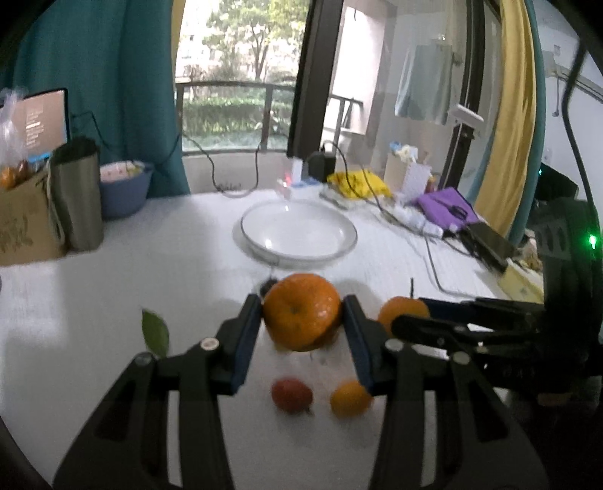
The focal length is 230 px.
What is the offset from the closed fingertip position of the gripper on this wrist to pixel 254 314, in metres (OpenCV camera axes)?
(-0.022, 0.000, -0.023)

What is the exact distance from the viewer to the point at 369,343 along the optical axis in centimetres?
8.0

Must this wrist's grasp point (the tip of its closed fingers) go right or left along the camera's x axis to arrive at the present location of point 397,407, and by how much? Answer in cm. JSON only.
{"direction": "right", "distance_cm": 2.7}

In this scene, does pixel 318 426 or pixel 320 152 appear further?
pixel 320 152

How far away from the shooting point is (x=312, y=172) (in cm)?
55.4

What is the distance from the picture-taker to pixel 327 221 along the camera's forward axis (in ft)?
1.329

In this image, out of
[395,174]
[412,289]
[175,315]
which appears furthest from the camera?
[395,174]

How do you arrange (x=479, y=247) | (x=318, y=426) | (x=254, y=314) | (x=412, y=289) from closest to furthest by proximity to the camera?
1. (x=254, y=314)
2. (x=318, y=426)
3. (x=412, y=289)
4. (x=479, y=247)

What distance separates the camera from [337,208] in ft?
1.618

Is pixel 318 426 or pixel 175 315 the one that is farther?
pixel 175 315

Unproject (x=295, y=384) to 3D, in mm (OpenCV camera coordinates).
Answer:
(-3, 107, 152)

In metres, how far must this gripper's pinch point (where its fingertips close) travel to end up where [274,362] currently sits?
0.096

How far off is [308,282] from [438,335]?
8.8 cm

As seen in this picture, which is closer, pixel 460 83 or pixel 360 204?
pixel 360 204

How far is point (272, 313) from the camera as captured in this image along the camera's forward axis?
0.370 feet

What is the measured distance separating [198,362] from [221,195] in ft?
1.511

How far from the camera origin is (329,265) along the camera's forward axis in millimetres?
317

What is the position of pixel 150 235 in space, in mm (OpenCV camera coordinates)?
(-239, -13, 316)

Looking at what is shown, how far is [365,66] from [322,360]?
0.793 m

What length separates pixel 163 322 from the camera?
19.5 cm

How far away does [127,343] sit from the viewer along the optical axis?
0.163m

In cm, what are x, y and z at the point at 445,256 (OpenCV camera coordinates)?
(27.6, 2.4, 37.6)

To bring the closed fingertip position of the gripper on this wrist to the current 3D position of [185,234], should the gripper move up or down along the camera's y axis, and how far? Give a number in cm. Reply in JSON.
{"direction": "up", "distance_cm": 4.9}

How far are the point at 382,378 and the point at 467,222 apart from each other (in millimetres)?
557

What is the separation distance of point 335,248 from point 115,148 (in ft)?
1.706

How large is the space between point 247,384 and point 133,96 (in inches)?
19.69

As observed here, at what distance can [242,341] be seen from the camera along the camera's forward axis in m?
0.085
